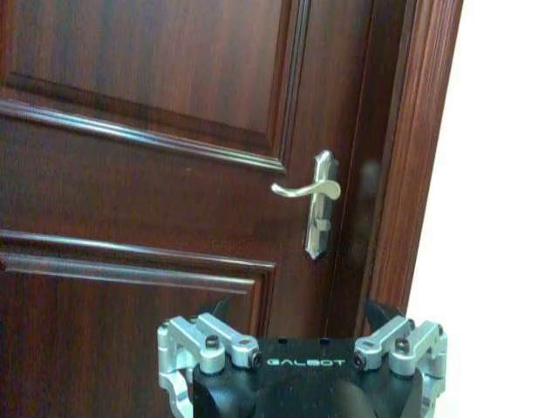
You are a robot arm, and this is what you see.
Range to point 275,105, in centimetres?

About 47.6 centimetres from the camera.

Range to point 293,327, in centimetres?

About 53.3 centimetres from the camera.

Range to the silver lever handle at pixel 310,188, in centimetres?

About 46.2 centimetres from the camera.

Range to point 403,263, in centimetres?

About 43.6 centimetres from the camera.

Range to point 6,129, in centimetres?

About 38.7 centimetres from the camera.

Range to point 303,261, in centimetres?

About 52.0 centimetres from the camera.

